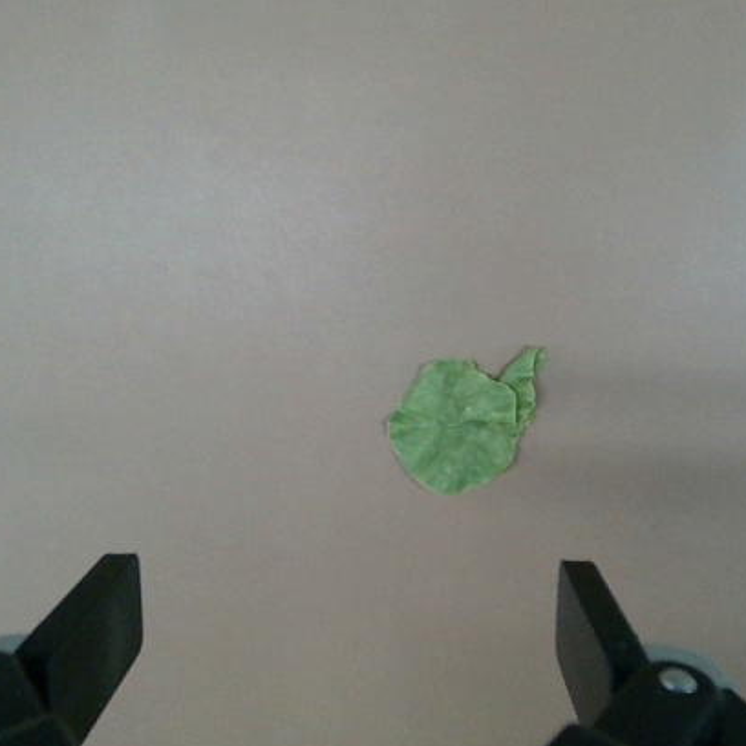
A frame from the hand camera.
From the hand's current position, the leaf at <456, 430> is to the right.
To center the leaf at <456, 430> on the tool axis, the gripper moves 6.1 cm right and 6.2 cm down.
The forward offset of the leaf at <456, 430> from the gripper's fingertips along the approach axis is 42.8 cm.
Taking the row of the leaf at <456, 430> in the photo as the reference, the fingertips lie below it.
